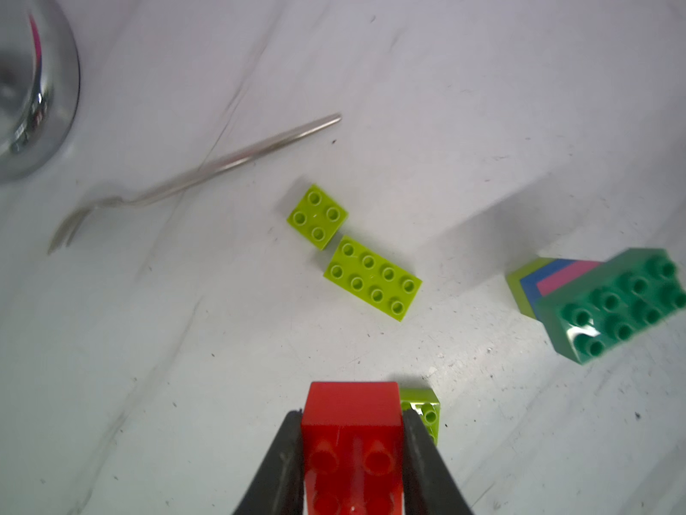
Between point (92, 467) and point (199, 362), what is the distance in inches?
4.43

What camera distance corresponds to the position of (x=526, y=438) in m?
0.219

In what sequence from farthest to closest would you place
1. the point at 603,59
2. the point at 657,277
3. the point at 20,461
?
the point at 20,461 > the point at 603,59 > the point at 657,277

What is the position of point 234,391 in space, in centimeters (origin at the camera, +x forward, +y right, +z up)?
(21.7, -8.0, -9.4)

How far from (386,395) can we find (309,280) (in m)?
0.128

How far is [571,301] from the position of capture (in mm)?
148

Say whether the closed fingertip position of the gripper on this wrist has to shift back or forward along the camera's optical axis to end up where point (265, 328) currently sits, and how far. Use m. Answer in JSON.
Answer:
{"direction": "forward", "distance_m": 0.118}

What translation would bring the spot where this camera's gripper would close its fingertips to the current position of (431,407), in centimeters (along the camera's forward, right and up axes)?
(10.3, 5.9, -4.6)

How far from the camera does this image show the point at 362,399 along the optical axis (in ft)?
0.290

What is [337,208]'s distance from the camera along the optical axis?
0.191m

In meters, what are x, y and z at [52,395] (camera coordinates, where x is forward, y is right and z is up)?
(0.217, -0.213, -0.095)

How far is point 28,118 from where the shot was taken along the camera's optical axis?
19.3 cm

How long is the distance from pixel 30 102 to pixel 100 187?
0.058 m

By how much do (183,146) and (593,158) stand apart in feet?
0.954

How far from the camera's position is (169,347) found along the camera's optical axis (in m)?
0.214

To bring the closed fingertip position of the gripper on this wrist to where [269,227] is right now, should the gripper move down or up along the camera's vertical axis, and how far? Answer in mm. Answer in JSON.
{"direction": "up", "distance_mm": 71}

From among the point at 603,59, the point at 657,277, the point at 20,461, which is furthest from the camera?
the point at 20,461

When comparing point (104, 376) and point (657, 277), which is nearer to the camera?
point (657, 277)

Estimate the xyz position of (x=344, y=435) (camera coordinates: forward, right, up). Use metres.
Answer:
(0.079, 0.000, -0.046)

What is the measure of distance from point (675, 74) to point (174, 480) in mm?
461

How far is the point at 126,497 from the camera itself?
0.223m

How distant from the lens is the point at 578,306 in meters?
0.146

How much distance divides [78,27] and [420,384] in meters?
0.330

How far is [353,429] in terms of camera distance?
0.259 feet

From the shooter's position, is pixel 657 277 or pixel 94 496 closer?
pixel 657 277

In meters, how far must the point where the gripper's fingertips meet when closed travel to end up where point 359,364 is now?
0.123
